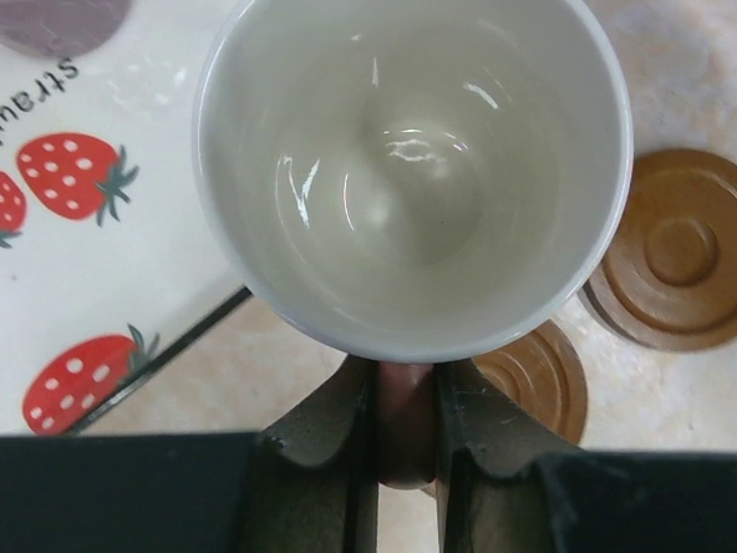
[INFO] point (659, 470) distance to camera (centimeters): 3.1
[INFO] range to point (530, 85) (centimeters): 11.1
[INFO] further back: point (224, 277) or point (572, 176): point (224, 277)
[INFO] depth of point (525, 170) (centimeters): 12.2
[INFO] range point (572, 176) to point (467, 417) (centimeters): 5.6
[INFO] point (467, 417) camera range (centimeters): 8.4
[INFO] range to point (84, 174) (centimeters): 30.0
